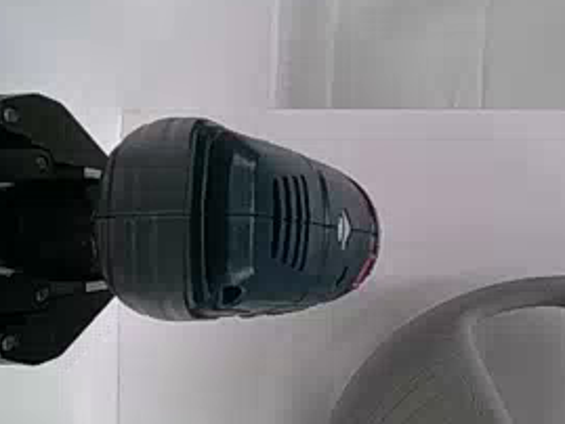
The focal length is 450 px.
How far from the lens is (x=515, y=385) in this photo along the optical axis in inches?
11.35

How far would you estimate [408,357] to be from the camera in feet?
0.78

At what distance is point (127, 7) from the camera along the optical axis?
34.8 cm

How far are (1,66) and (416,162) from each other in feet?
0.80

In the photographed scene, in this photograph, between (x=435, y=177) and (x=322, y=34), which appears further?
(x=322, y=34)

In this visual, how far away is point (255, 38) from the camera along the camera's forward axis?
74.6 centimetres

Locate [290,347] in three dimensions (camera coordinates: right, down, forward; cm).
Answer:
(0.6, 9.5, 31.4)

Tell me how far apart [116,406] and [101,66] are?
0.805 ft

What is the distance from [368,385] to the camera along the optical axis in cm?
24.4

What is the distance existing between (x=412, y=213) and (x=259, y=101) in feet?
1.77

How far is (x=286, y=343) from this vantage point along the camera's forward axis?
0.31m

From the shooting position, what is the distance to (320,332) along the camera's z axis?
311 mm

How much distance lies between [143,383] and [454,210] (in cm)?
25.2

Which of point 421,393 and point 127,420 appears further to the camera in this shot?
point 127,420

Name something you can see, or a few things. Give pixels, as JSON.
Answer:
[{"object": "dark plastic drill", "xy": [244, 225]}]

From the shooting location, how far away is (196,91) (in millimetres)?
490

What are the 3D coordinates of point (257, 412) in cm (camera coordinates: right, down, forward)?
(-1.8, 14.3, 31.7)
